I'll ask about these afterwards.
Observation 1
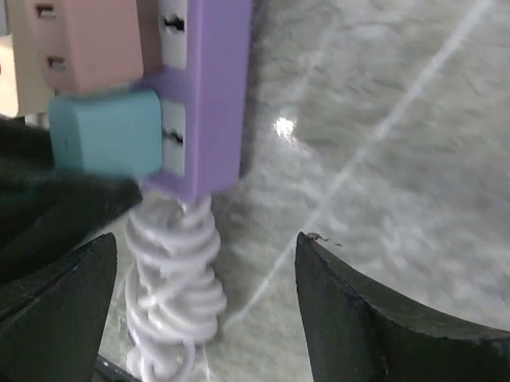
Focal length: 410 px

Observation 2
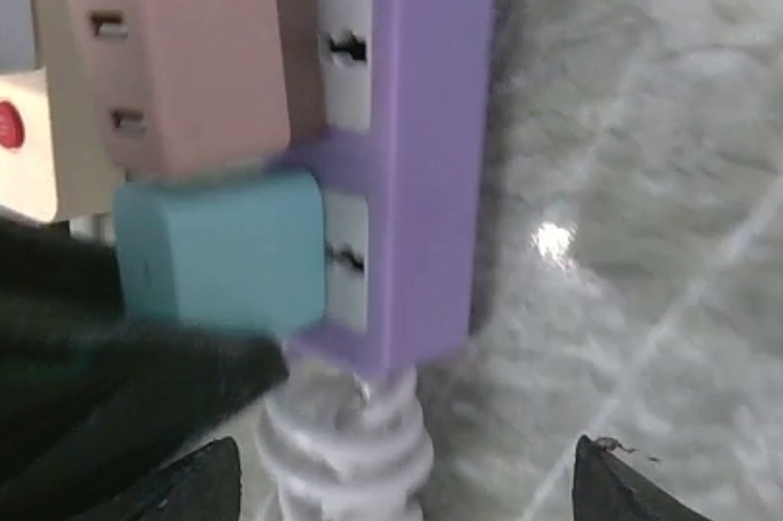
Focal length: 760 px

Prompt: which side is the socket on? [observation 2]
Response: left

